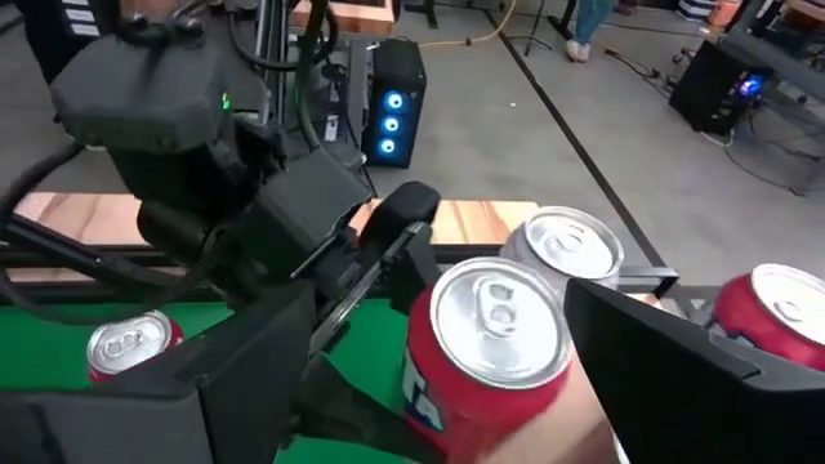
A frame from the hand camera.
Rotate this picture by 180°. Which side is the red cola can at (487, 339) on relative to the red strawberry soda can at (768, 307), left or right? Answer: right
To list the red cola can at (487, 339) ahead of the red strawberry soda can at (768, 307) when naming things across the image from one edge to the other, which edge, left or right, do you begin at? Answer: left
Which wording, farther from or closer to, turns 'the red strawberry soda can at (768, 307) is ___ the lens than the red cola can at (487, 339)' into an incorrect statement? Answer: closer to
